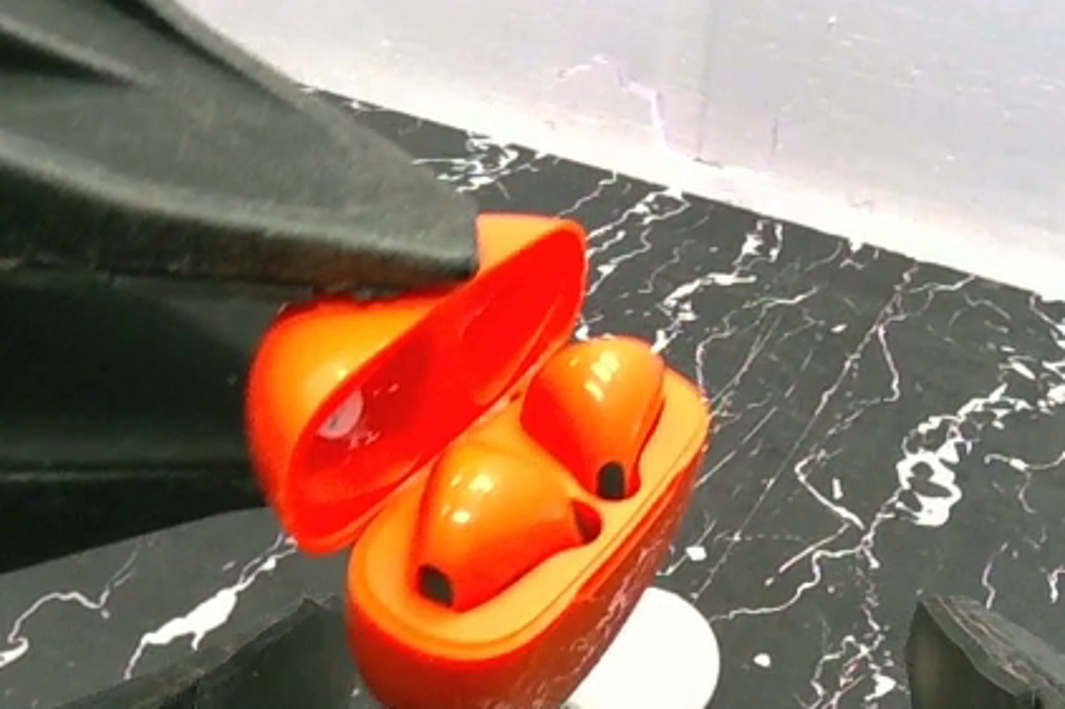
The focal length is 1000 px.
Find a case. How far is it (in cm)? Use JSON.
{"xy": [387, 404], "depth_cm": 9.2}
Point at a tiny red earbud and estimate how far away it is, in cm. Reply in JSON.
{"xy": [594, 402], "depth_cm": 10.1}
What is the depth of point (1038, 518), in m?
0.36
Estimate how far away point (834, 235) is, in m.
0.52
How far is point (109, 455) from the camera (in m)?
0.10
